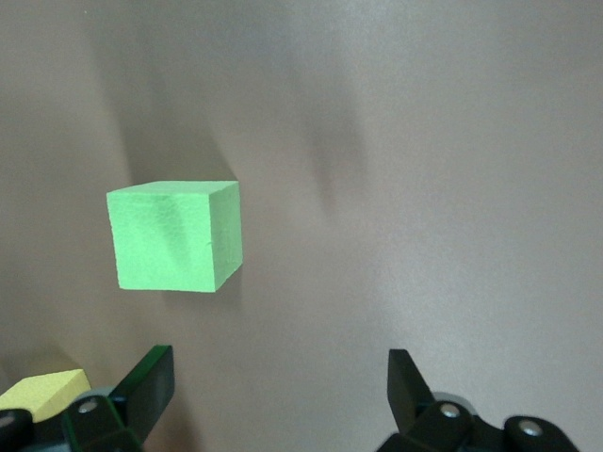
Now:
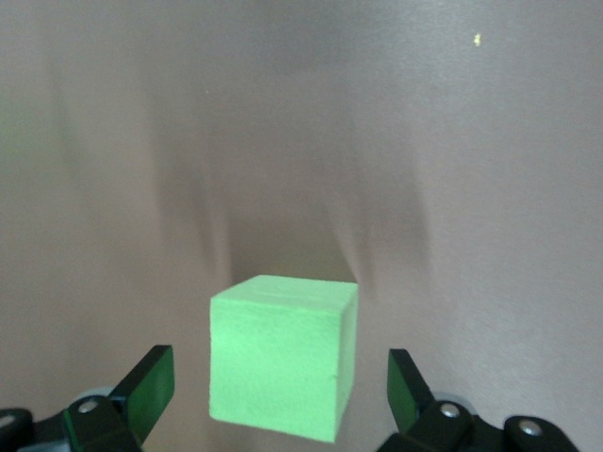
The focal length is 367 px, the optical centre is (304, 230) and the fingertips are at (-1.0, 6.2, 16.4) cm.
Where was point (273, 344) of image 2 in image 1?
[161, 223]
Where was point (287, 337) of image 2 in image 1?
[171, 217]
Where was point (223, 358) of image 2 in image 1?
[123, 240]
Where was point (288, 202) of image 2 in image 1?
[173, 114]
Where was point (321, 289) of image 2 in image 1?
[204, 184]
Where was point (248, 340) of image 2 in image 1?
[141, 223]
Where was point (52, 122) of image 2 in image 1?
out of view
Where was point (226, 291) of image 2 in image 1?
[122, 189]
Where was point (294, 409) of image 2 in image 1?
[183, 271]
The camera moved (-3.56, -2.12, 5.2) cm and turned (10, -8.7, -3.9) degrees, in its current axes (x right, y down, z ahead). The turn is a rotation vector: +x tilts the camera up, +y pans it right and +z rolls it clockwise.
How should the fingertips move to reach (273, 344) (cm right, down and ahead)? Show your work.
Match in image 1: (161, 223)
Lens distortion: small
With the camera's turn undone = (161, 223) rotated by (-10, 8.7, 3.9) degrees = (220, 279)
Shift in y = 279 - 344 = -65 px
Pixels from centre = 279 - 230 = 49 px
Depth = (focal length * move down - pixels from centre * move ahead) / shift = (367 * (-2.12) - 49 * 5.2) / (-65) = (-778.04 - 254.8) / (-65) = -1032.84 / (-65) = 15.9 cm
Right of the camera = (x - centre x) * depth / focal length = (273 - 304) * 15.9 / 367 = -1.3 cm
Down from the camera = (y - centre y) * depth / focal length = (344 - 230) * 15.9 / 367 = 4.9 cm
Offset = (right, down, depth) - fingertips = (-1.3, 4.9, 15.9) - (-1.0, 6.2, 16.4) = (-0.3, -1.3, -0.5) cm
Between the fingers? maybe
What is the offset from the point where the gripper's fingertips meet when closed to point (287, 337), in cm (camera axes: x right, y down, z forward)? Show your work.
Match in image 1: (171, 217)
Lens distortion: small
With the camera's turn undone = (171, 217) rotated by (-10, 8.7, 3.9) degrees = (230, 274)
Shift in y = 274 - 337 = -63 px
Pixels from centre = 274 - 230 = 44 px
Depth = (focal length * move down - pixels from centre * move ahead) / shift = (367 * (-2.12) - 44 * 5.2) / (-63) = (-778.04 - 228.8) / (-63) = -1006.84 / (-63) = 16.0 cm
Right of the camera = (x - centre x) * depth / focal length = (287 - 304) * 16.0 / 367 = -0.7 cm
Down from the camera = (y - centre y) * depth / focal length = (337 - 230) * 16.0 / 367 = 4.7 cm
Offset = (right, down, depth) - fingertips = (-0.7, 4.7, 16.0) - (-1.0, 6.2, 16.4) = (0.3, -1.5, -0.4) cm
Between the fingers? maybe
